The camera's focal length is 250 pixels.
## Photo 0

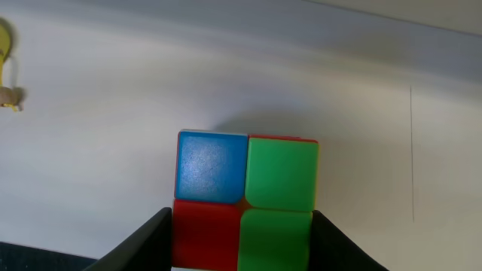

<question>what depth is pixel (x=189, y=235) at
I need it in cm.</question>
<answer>~9.0 cm</answer>
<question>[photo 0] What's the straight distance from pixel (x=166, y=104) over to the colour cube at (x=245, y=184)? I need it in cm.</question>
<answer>~9.8 cm</answer>
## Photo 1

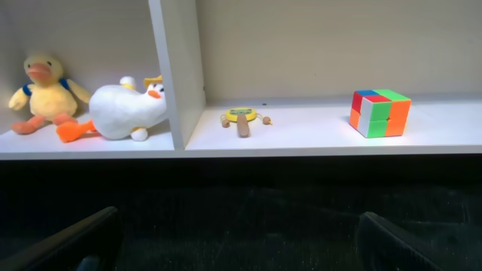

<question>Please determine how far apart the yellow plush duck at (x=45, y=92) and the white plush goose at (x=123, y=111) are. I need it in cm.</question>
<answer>~18.1 cm</answer>
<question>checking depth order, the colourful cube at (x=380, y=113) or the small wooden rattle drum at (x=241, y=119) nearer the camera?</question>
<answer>The colourful cube</answer>
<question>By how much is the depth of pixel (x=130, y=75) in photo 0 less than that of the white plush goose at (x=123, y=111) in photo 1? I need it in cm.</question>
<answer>15.3 cm</answer>
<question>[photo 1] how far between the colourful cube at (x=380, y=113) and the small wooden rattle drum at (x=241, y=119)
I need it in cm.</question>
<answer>~18.7 cm</answer>
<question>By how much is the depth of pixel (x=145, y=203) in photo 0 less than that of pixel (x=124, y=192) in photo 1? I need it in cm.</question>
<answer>23.8 cm</answer>
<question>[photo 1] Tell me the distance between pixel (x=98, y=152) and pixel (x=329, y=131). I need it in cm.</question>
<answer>~31.5 cm</answer>
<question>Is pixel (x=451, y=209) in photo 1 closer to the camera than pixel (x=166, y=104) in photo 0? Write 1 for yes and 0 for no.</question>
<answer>0</answer>
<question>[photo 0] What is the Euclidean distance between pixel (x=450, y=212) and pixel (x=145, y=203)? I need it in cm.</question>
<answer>~19.8 cm</answer>
